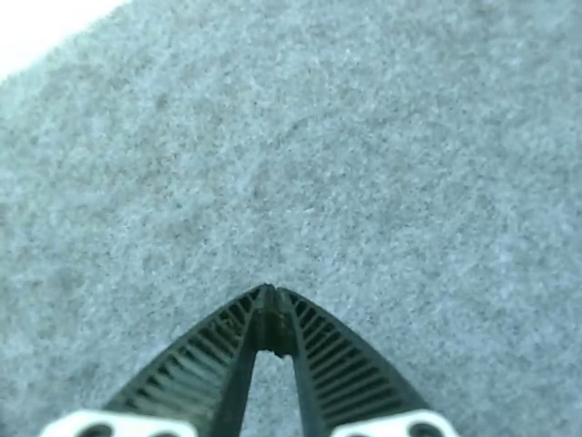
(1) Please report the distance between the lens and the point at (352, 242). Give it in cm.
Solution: Roughly 14.1 centimetres.
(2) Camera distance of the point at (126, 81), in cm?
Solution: Roughly 16.8 centimetres.
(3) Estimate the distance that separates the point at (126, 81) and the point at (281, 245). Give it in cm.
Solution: Roughly 9.3 centimetres.
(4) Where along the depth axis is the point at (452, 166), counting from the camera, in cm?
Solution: Roughly 14.1 centimetres.
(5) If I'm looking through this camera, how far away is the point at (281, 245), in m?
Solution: Roughly 0.145 metres.
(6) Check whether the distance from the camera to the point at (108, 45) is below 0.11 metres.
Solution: No.
